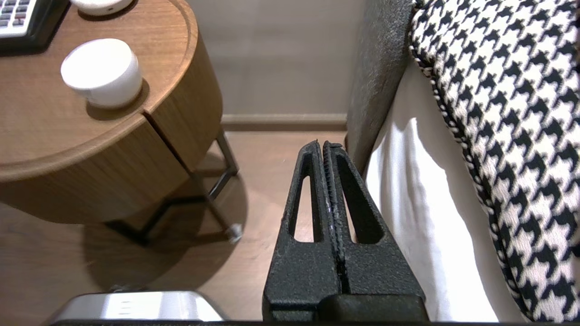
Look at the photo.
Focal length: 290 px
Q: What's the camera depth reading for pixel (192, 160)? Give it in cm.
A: 47.5 centimeters
